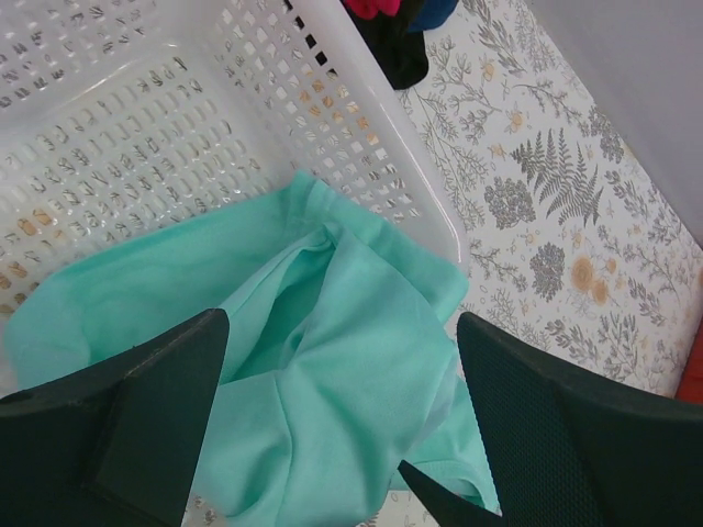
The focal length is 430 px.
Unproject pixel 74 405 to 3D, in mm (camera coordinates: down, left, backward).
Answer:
(22, 43, -68)

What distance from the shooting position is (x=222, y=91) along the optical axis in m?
0.293

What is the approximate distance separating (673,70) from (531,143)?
0.175 metres

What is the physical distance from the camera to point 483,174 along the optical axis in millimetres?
413

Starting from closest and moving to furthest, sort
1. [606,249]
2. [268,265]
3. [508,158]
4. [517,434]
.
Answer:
[517,434] → [268,265] → [508,158] → [606,249]

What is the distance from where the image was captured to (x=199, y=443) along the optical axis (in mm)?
123

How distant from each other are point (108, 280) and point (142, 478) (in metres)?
0.197

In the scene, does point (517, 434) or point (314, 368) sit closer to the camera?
point (517, 434)

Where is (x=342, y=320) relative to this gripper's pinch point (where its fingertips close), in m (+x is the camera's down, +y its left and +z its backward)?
(0.009, -0.001, -0.074)

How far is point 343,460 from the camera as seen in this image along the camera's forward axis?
0.674 ft

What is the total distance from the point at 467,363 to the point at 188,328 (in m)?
0.085

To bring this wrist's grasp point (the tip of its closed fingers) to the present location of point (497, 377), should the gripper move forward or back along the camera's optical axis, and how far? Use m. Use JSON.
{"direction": "back", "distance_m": 0.040}

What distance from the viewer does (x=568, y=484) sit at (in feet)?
0.244

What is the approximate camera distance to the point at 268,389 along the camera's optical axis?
0.196 m

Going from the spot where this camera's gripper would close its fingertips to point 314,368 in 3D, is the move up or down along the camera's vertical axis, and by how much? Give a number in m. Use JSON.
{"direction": "down", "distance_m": 0.030}

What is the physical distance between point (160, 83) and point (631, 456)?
0.305 metres

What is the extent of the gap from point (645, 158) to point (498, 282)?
0.988ft

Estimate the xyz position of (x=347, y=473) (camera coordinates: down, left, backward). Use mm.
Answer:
(99, -2, -206)

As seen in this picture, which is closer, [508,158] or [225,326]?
[225,326]

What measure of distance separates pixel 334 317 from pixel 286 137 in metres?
0.136

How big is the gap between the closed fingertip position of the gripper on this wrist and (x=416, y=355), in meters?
0.085

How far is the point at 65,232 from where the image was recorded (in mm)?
253

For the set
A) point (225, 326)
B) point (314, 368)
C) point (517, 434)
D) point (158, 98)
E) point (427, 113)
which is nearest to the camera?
point (517, 434)

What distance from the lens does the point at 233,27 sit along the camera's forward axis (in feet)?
0.812

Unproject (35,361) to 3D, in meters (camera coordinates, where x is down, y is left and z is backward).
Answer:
(0.048, 0.156, -0.216)

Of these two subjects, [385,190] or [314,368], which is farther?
[385,190]

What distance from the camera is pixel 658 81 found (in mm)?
468
